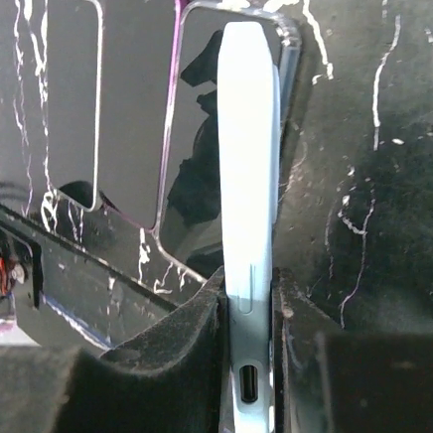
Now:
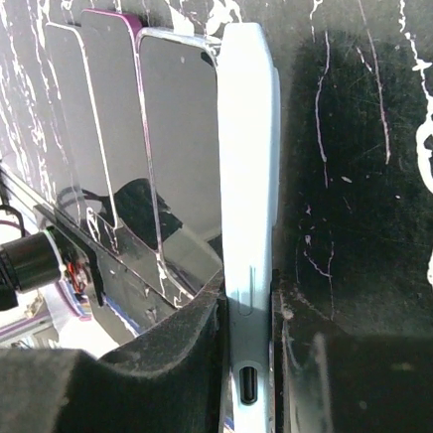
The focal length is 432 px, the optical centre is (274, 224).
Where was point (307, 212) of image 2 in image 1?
[349, 173]
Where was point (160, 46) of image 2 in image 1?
[213, 18]
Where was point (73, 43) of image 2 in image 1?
[88, 13]
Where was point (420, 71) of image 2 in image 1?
out of view
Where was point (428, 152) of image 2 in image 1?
out of view
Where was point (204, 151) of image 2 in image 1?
hidden
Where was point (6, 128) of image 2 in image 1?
out of view
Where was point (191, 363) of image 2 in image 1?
on the gripper
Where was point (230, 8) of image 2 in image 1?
out of view
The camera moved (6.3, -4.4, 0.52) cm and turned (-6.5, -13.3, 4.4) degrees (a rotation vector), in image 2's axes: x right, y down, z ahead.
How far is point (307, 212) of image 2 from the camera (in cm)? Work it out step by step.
Same point in image 1: (349, 173)
Lens distortion: small
Without the rotation = (349, 173) rotated by (6.5, 13.3, -4.4) degrees = (455, 106)
Shift in x = 455 - 307 = 148 px
Pixels from centre = 455 - 274 = 181 px
Depth = (focal length × move right - pixels from centre × move ahead) / shift = (432 × 6.3 - 181 × 0.52) / 148 = (2721.6 - 94.12) / 148 = 2627.48 / 148 = 17.8 cm
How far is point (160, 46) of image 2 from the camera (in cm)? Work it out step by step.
Same point in image 1: (213, 18)
Lens distortion: small
Without the rotation = (213, 18) rotated by (6.5, 13.3, -4.4) degrees = (295, -42)
Shift in x = 295 - 160 = 135 px
Pixels from centre = 295 - 274 = 21 px
Depth = (focal length × move right - pixels from centre × move ahead) / shift = (432 × 6.3 - 21 × 0.52) / 135 = (2721.6 - 10.92) / 135 = 2710.68 / 135 = 20.1 cm
